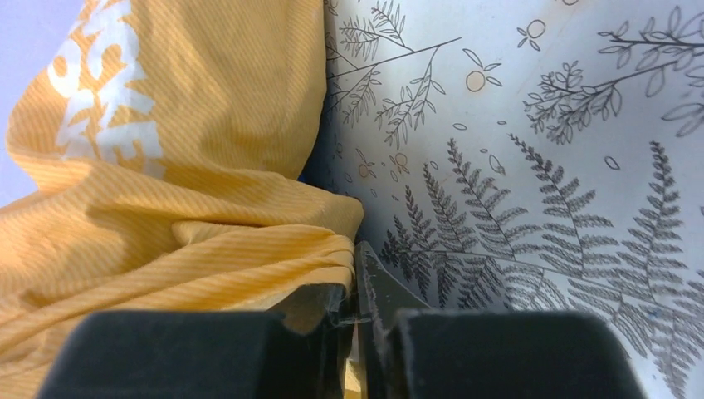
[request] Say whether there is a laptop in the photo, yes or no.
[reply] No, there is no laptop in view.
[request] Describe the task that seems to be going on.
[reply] A gripper seems to be grasping and moving a piece of cloth.
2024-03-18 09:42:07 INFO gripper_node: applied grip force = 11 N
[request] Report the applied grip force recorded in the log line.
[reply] 11 N
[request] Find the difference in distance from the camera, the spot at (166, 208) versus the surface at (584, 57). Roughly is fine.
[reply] 1 inch
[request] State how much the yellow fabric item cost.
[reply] Can't tell from the photo.
